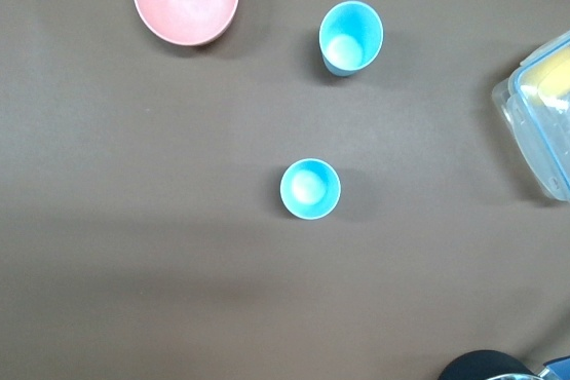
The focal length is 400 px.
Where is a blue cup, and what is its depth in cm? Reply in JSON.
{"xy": [350, 30], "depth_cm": 52.4}
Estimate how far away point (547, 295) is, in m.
0.609
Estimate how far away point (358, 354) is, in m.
0.637
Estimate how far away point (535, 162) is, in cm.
54.6
